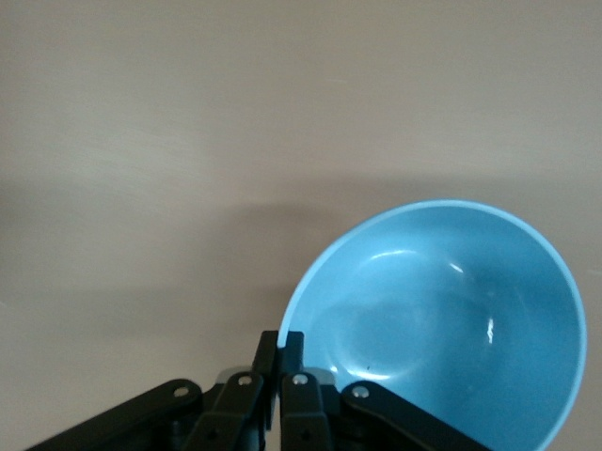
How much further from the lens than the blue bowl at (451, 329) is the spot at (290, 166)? 59 mm
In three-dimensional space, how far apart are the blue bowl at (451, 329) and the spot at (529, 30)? 212 mm
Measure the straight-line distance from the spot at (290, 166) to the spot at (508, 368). 168 mm
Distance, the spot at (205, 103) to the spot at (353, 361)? 180 mm
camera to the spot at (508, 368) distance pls 170 mm
